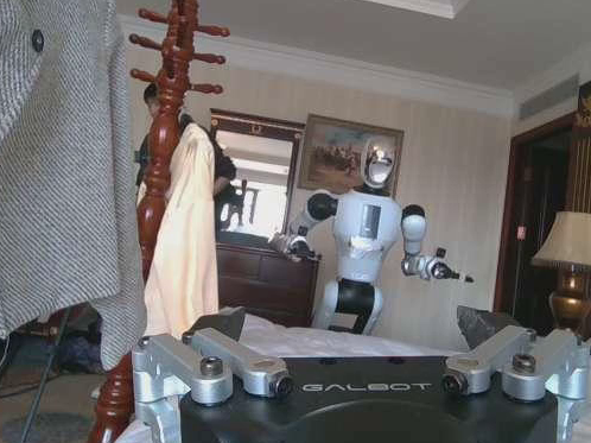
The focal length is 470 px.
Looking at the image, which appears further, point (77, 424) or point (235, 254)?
point (235, 254)

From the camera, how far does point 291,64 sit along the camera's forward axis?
12.538 feet

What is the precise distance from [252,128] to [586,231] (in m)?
2.436

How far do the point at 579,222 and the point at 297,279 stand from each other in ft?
5.872

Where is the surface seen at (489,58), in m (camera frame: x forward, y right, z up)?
(3.381, 1.458, 1.223)

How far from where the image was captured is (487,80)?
12.381 feet

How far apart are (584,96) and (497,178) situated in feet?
3.517

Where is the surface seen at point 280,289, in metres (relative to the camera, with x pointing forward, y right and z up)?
(3.251, -0.097, -0.464)

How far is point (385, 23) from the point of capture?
3130mm

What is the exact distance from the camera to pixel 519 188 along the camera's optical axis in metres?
3.783

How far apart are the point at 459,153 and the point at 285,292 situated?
1.932m

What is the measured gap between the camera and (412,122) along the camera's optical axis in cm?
388.2

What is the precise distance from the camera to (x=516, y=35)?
9.815 ft

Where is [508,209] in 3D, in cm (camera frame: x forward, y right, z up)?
(381.6, 179.4, 10.0)

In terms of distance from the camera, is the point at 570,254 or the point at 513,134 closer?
the point at 570,254

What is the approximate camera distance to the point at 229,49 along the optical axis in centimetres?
378.7

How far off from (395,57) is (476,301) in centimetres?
212.7

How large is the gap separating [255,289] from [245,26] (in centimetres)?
195.3

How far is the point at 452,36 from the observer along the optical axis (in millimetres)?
3146

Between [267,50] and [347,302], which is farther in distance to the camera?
[267,50]

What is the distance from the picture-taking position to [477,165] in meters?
3.908
